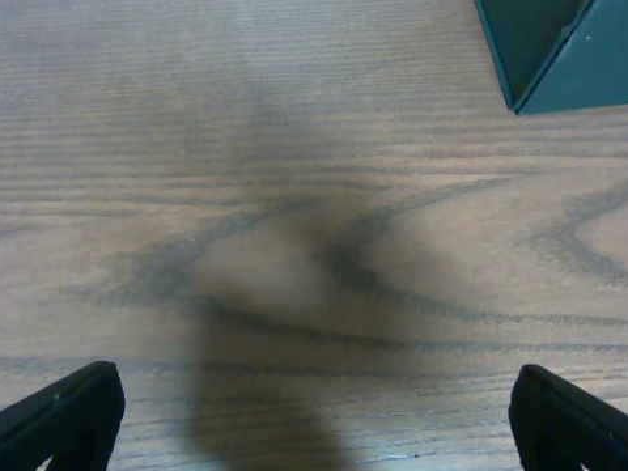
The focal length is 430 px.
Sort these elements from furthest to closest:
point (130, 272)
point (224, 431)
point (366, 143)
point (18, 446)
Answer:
point (366, 143) > point (130, 272) > point (224, 431) > point (18, 446)

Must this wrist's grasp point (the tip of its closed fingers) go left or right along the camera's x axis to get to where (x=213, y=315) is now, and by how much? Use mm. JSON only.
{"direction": "left", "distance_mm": 46}

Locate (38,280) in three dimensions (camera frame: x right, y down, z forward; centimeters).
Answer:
(-13.5, 2.2, 20.6)

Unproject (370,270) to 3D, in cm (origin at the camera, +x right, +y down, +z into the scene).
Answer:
(2.7, 1.7, 20.6)

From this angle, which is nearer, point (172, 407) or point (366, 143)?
point (172, 407)

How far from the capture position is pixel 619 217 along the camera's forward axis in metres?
0.214

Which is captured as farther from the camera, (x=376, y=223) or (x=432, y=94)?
(x=432, y=94)

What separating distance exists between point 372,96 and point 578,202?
123 millimetres

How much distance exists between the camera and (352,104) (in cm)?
24.0

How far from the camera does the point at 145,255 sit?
21.0 cm

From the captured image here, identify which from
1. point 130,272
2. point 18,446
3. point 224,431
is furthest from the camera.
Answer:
point 130,272

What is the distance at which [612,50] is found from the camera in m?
0.195

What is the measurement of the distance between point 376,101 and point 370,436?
0.565 ft

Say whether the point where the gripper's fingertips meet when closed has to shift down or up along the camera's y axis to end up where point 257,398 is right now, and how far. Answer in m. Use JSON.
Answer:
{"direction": "down", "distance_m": 0.038}

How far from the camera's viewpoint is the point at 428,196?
0.219m

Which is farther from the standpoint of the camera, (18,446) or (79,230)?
(79,230)

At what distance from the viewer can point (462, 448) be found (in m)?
0.179

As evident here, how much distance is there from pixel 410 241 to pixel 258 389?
10.0cm

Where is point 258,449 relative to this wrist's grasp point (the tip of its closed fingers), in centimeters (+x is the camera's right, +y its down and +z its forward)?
(-2.3, 5.7, 8.5)

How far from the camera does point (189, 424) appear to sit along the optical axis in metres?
0.183

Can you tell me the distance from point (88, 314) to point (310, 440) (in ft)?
0.388

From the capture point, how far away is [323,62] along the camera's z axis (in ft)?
0.819

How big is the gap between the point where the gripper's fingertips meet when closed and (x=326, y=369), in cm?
9.9

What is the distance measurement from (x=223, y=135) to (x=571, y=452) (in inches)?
8.16

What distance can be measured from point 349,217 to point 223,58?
0.412 feet

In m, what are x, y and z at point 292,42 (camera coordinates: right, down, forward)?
(-0.013, -0.116, 0.255)

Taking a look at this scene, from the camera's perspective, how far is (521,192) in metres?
0.220
